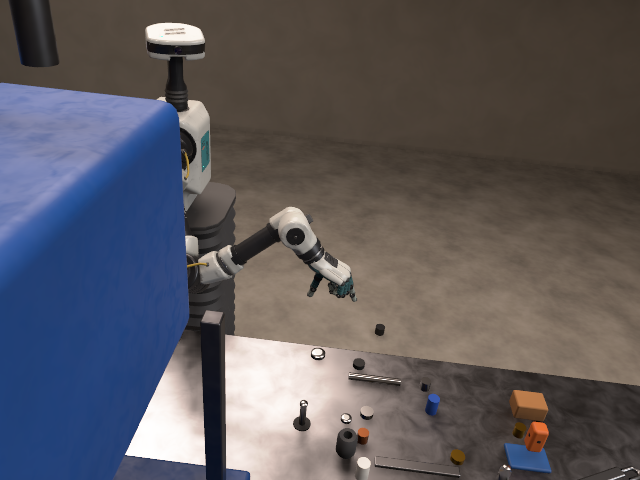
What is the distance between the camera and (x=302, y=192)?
4412 mm

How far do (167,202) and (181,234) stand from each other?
0.291 ft

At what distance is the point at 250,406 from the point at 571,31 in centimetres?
485.3

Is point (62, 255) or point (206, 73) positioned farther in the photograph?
point (206, 73)

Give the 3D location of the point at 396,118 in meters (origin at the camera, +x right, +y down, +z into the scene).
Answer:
(0.778, -1.236, 5.355)

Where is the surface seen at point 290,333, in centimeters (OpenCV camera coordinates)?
(-16.1, 51.2, 288.1)

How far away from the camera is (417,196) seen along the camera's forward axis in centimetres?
454.0

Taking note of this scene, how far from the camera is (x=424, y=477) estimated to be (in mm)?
1218

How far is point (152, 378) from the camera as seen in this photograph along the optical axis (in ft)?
2.33

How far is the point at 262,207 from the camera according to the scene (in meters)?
4.12

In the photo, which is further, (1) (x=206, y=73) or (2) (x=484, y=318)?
(1) (x=206, y=73)

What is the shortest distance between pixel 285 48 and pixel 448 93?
1.66m

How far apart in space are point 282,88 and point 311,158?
0.83 m

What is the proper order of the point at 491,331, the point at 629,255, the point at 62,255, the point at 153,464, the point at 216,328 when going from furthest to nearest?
the point at 629,255 > the point at 491,331 > the point at 153,464 > the point at 216,328 > the point at 62,255

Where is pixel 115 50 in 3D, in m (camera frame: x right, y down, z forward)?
(-2.041, -1.891, 5.252)

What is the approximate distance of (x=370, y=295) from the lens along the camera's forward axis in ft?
10.65

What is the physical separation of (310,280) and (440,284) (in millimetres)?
847

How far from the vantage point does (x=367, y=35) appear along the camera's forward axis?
4979 mm

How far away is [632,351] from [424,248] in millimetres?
1419

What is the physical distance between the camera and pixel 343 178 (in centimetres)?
473.2

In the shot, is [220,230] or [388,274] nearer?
[220,230]

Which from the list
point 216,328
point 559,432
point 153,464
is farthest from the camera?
point 559,432

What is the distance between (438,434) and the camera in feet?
4.35
